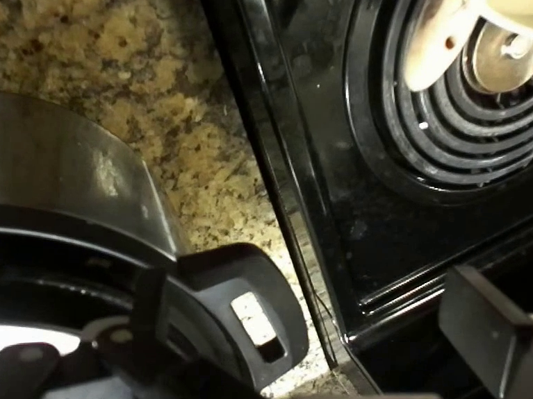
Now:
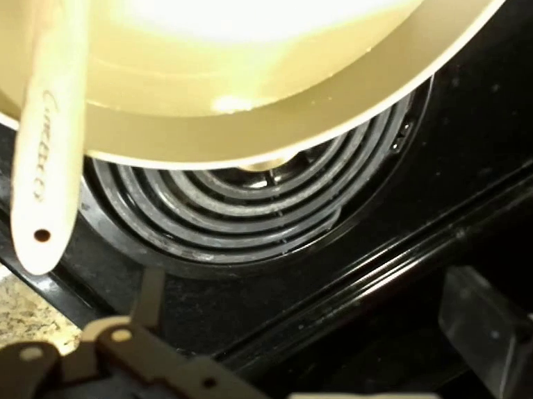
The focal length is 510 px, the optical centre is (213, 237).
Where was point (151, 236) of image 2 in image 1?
[399, 137]
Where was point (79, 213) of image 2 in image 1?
[345, 107]
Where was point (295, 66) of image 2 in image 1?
out of view
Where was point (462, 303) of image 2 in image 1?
on the gripper
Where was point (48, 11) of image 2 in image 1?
out of view
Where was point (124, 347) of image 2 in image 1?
on the gripper
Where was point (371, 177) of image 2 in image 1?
out of view
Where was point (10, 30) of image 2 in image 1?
out of view
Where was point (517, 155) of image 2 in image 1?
out of view
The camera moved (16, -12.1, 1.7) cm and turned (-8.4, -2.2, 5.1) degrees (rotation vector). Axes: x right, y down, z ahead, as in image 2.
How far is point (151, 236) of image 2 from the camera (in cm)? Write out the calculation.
In image 1: (399, 137)
Lens distortion: small
Without the rotation = (399, 137) rotated by (8.4, 2.2, -5.1) degrees = (417, 36)
Disparity in x = 417 − 151 = 266 px
Pixels from centre = 417 − 213 = 204 px
Depth = (focal length × move right − pixels from centre × move ahead) / disparity = (510 × 16 − 204 × 1.7) / 266 = (8160 − 346.8) / 266 = 7813.2 / 266 = 29.4 cm
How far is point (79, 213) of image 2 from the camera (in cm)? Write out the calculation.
In image 1: (345, 107)
Lens distortion: small
Without the rotation = (345, 107) rotated by (8.4, 2.2, -5.1) degrees = (357, 9)
Disparity in x = 357 − 79 = 278 px
Pixels from centre = 357 − 213 = 144 px
Depth = (focal length × move right − pixels from centre × move ahead) / disparity = (510 × 16 − 144 × 1.7) / 278 = (8160 − 244.8) / 278 = 7915.2 / 278 = 28.5 cm
